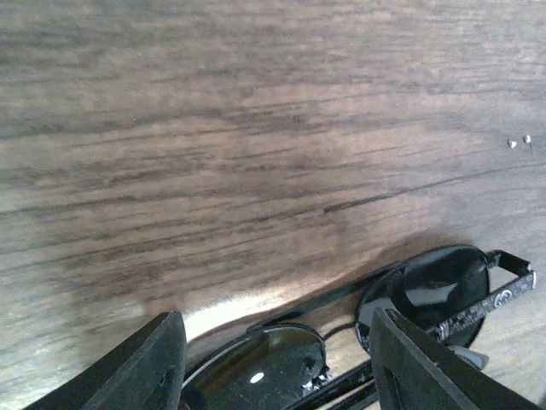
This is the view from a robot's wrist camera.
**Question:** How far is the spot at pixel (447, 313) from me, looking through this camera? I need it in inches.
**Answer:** In this image, the depth of the spot at pixel (447, 313) is roughly 5.0 inches.

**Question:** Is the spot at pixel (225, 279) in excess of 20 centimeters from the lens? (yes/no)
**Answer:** No.

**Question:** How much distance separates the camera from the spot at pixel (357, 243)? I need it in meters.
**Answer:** Measured from the camera, the spot at pixel (357, 243) is 0.113 meters away.

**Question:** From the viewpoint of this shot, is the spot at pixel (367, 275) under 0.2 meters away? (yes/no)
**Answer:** Yes.

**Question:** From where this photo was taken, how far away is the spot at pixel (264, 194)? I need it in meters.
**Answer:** From the viewpoint of this photo, the spot at pixel (264, 194) is 0.096 meters away.

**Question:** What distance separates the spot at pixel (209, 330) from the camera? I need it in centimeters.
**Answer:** In this image, the depth of the spot at pixel (209, 330) is roughly 10.1 centimeters.

